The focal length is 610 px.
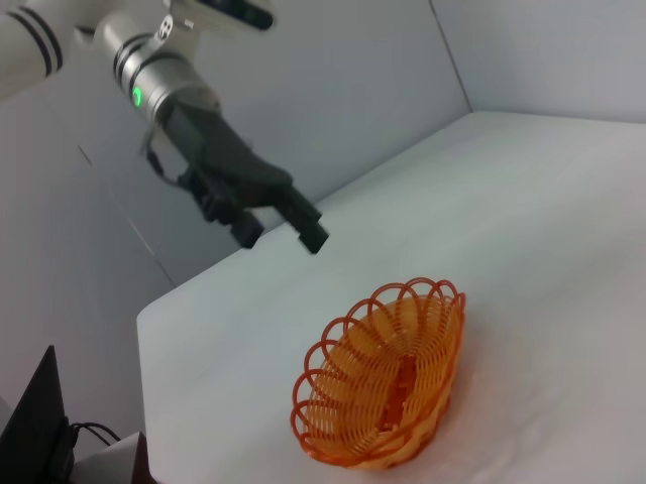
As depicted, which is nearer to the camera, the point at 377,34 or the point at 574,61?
the point at 574,61

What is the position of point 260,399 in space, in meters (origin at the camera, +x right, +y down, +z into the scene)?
(-0.059, 0.134, 0.525)

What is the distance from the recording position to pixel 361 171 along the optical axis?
0.913m

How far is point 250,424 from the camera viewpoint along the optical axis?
0.503 meters

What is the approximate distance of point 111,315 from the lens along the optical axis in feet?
4.184

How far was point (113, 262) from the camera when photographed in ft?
4.074

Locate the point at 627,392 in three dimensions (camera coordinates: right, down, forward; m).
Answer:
(0.172, 0.086, 0.357)

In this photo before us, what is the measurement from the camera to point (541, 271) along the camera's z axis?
19.54 inches

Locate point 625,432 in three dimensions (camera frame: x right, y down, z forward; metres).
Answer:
(0.161, 0.103, 0.335)

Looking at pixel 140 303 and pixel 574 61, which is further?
pixel 140 303

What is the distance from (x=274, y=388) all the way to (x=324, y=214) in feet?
1.186

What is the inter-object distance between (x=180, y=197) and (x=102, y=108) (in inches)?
8.60

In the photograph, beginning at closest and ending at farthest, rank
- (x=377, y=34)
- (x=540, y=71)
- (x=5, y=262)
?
1. (x=540, y=71)
2. (x=377, y=34)
3. (x=5, y=262)

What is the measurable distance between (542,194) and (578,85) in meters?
0.172

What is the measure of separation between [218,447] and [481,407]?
219 millimetres

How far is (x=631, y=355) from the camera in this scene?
0.379m

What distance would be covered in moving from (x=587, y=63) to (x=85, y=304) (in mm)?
1021

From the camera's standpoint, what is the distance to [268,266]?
0.782 meters

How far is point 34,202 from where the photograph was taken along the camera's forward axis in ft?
3.792

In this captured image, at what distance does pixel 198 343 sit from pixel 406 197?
30.8 cm

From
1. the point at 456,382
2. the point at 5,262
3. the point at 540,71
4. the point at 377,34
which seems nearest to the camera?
the point at 456,382

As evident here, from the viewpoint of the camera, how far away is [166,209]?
48.75 inches

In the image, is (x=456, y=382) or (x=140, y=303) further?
(x=140, y=303)
